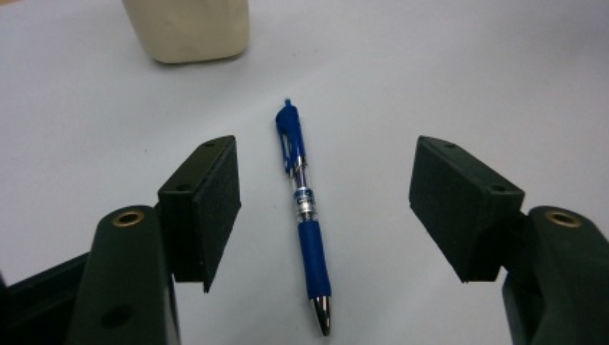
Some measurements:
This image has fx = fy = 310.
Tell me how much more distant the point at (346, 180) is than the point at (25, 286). 0.132m.
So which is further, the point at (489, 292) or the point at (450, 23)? The point at (450, 23).
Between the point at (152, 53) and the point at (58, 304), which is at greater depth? The point at (152, 53).
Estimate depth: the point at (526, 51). 0.281m.
